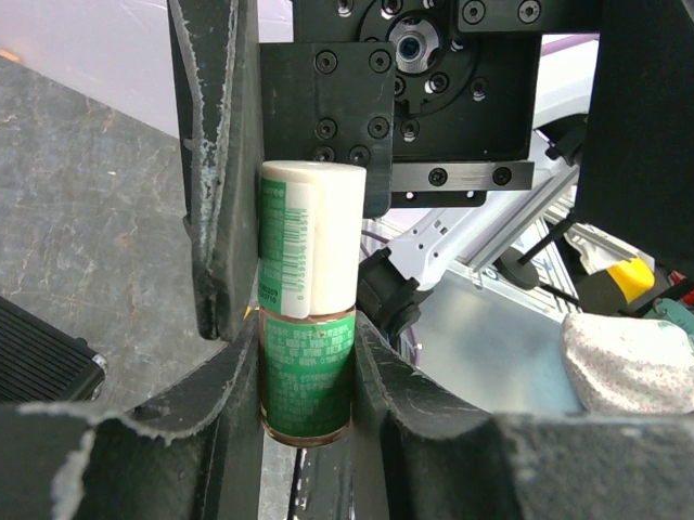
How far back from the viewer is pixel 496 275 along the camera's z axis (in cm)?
94.6

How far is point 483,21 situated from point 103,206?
56.1 centimetres

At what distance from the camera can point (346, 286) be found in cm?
10.4

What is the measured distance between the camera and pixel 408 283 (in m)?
0.51

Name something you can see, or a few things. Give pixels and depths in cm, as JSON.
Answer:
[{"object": "small bottle", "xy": [307, 379], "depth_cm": 10.6}]

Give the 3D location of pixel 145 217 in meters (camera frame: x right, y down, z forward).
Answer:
(-0.264, -0.056, 0.596)

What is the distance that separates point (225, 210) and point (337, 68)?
7.9 cm

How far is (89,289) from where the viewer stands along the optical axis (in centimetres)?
48.6

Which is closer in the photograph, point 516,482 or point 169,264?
point 516,482

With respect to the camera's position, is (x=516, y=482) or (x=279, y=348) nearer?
(x=516, y=482)

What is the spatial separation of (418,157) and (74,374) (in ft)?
1.11

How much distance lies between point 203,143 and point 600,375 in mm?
832

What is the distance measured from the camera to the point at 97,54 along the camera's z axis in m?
0.70

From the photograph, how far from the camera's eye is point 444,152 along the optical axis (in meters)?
0.15

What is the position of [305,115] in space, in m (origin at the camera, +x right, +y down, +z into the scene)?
(-0.012, -0.041, 0.133)

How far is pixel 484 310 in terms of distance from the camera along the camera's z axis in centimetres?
84.6

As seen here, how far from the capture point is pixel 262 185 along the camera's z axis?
9.8cm

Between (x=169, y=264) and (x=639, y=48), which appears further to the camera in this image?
(x=169, y=264)
